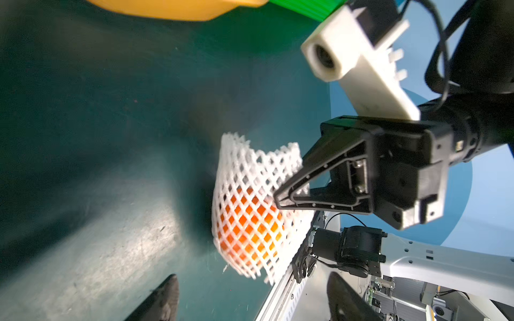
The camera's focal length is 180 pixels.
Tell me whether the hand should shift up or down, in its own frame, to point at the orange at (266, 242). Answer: Down.
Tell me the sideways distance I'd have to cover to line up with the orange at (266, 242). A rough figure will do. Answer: Right: 1 cm.
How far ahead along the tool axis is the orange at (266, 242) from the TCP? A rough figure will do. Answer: 5 cm.
